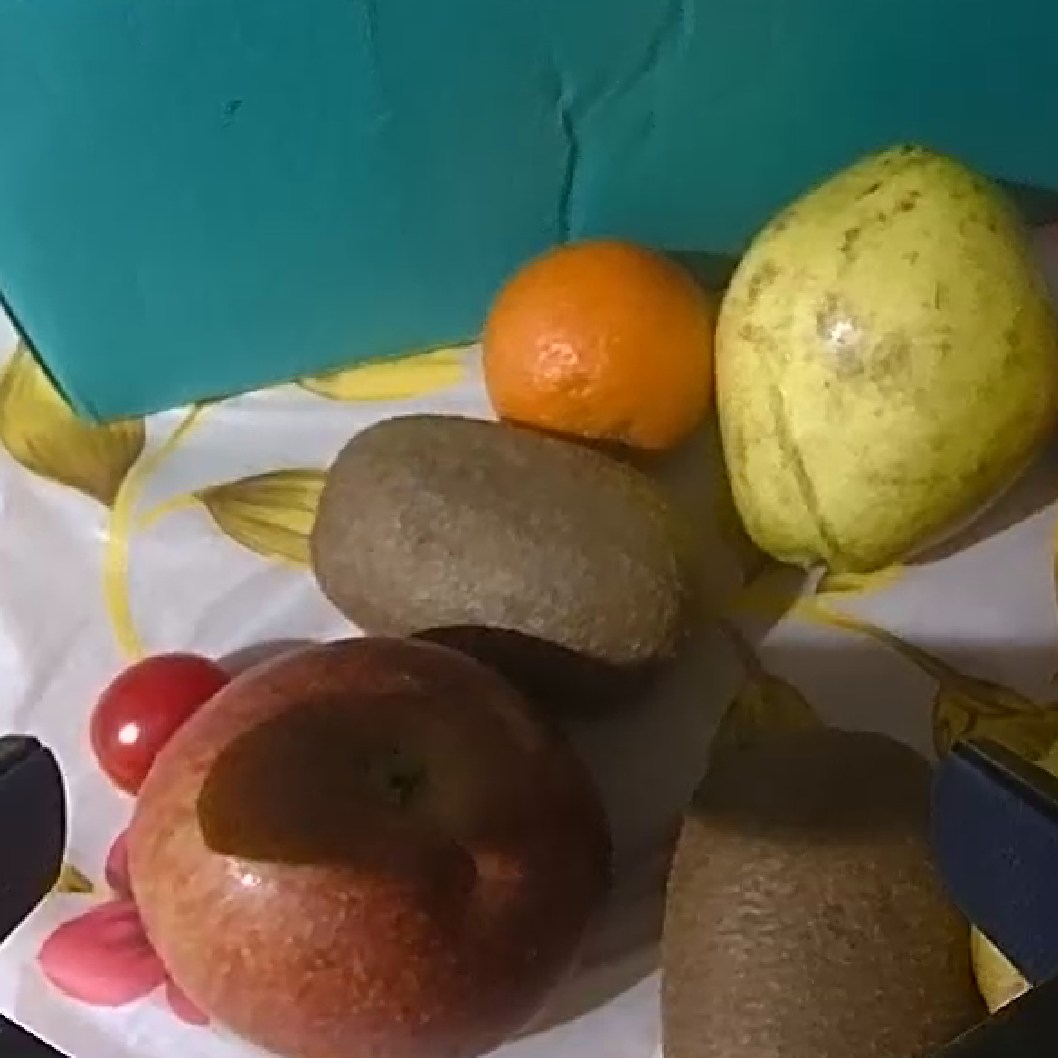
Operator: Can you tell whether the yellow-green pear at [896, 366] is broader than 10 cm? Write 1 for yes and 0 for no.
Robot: 0
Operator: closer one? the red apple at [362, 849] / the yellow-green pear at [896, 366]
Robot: the red apple
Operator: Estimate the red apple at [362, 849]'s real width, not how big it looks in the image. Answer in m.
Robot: 0.063 m
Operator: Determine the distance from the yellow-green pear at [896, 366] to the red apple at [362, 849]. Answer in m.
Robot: 0.107 m
